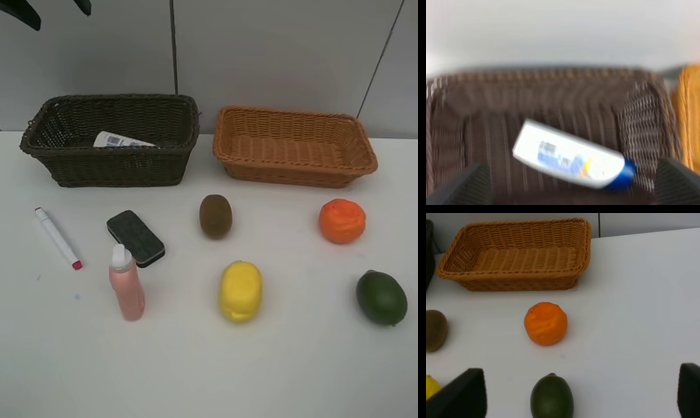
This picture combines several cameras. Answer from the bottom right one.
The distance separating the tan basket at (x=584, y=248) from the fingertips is 0.440 metres.
